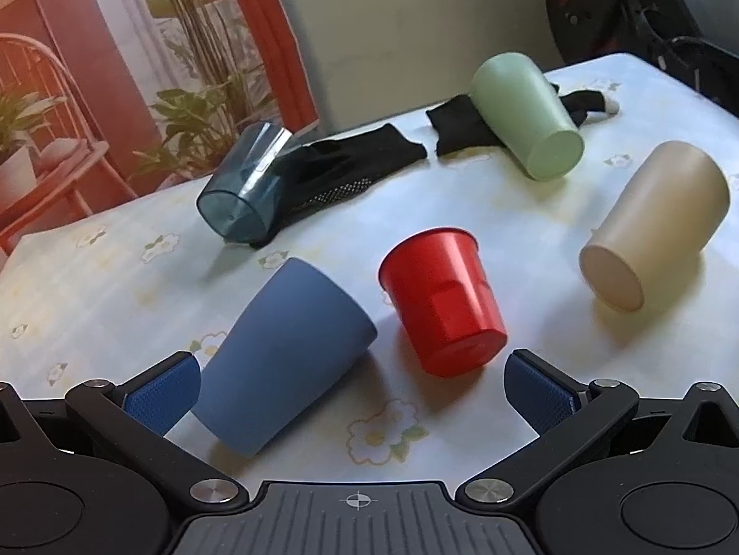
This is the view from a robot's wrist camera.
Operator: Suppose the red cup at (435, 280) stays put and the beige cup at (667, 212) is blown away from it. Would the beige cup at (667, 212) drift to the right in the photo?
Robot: yes
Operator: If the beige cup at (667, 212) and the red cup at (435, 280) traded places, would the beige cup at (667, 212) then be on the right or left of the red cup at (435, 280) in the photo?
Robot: left
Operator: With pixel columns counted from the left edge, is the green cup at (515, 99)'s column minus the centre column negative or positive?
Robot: positive
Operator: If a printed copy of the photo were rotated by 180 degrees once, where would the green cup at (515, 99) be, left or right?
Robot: left
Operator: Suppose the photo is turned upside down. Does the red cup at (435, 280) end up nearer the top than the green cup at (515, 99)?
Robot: yes
